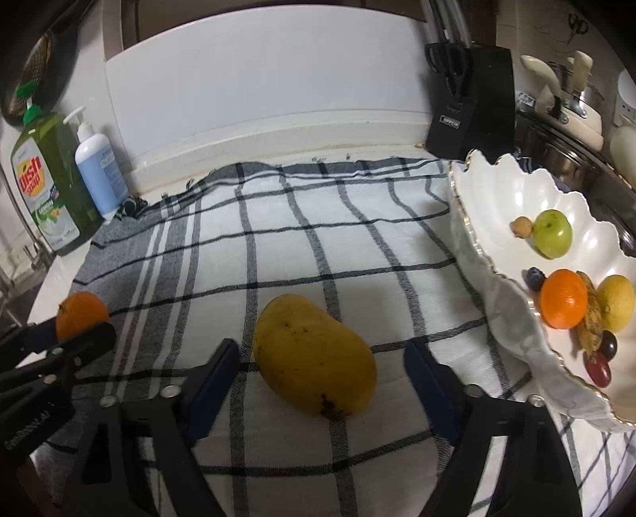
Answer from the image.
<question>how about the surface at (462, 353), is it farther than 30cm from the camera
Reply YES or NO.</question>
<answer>NO.</answer>
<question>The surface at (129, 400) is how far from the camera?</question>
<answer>10.9cm.</answer>
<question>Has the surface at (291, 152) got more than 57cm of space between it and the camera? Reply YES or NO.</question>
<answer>NO.</answer>
